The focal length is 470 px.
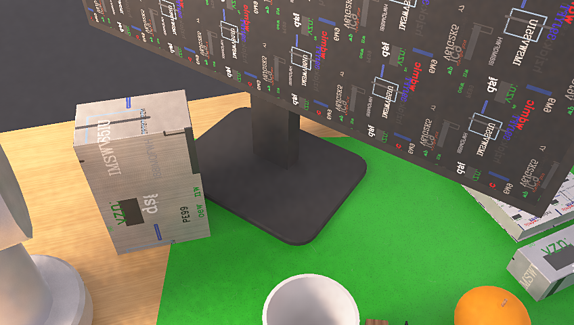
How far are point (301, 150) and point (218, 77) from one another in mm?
149

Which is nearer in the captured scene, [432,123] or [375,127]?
[432,123]

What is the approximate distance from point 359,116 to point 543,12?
0.610 feet

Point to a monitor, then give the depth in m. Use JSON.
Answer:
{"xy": [373, 88], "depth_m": 0.430}

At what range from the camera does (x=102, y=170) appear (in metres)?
0.43

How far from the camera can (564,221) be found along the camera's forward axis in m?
0.55

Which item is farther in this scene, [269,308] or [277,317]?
[277,317]

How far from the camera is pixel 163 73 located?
187.8cm

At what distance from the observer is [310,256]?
20.24 inches

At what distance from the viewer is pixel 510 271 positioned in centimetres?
49.9

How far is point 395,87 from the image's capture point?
0.41 meters

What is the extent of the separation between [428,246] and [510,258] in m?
0.09

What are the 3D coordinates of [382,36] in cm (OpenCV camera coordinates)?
(8.0, -10.6, 39.3)

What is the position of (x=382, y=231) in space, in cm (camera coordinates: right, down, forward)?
(11.0, 8.0, 53.9)

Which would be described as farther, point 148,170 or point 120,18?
point 120,18

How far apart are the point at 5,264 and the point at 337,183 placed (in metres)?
0.36

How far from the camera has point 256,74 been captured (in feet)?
1.67

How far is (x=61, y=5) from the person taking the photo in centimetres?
230.0

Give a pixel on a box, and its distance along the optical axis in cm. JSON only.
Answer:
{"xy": [143, 169], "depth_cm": 43.8}
